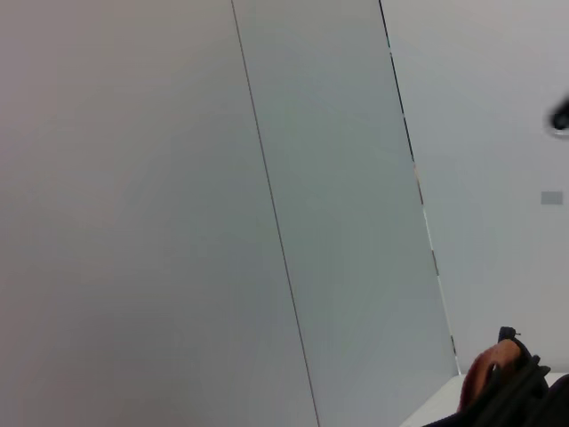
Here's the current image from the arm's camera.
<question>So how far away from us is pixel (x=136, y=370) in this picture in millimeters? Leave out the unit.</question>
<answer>524</answer>
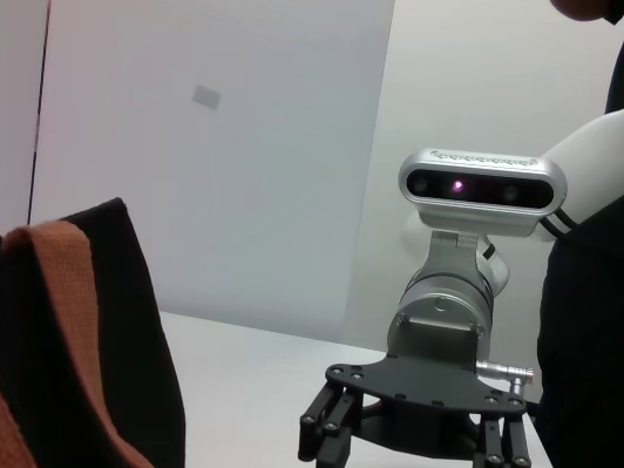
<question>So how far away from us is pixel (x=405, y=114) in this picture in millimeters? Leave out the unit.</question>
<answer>1742</answer>
